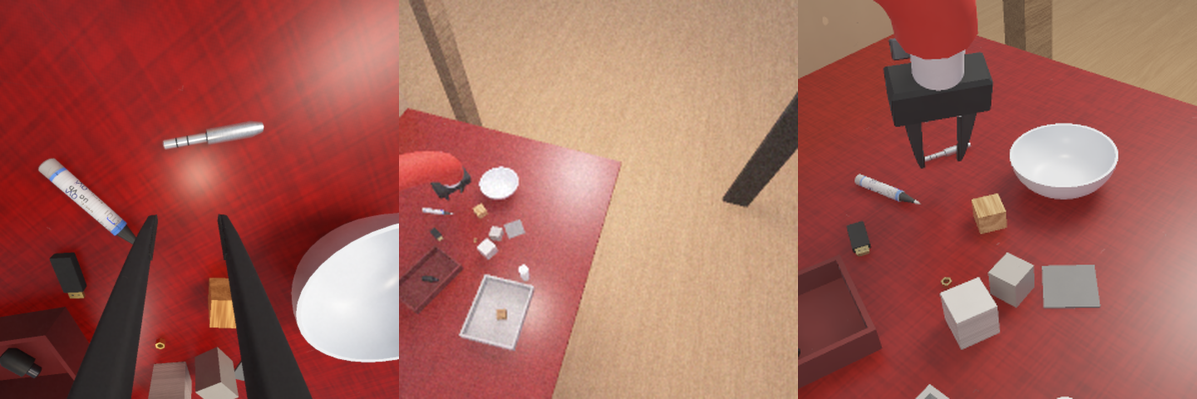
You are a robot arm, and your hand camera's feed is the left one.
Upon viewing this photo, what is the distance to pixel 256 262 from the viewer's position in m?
0.17

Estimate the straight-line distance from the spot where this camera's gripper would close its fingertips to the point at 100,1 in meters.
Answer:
0.13

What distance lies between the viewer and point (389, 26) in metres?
0.11

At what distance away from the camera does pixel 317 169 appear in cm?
14.1

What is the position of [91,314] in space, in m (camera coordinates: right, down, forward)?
(-0.114, 0.122, 0.190)

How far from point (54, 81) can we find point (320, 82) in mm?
168

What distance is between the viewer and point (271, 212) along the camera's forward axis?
6.02 inches

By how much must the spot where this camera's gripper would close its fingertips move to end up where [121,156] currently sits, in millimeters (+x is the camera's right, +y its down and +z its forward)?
(-49, -43, 10)

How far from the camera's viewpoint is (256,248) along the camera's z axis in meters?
0.17

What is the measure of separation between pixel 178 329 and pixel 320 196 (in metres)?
0.19

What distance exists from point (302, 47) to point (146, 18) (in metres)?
0.09

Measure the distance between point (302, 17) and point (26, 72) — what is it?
0.17 metres

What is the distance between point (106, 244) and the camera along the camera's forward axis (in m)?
0.16

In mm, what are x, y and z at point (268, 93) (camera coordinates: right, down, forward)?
(43, -67, 122)

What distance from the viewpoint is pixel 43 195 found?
14.2 centimetres

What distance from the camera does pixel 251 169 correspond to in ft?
0.46

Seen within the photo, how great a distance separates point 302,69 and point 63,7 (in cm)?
14.4

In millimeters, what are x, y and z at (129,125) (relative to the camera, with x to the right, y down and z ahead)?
(-49, -51, 126)

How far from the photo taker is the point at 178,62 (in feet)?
0.37
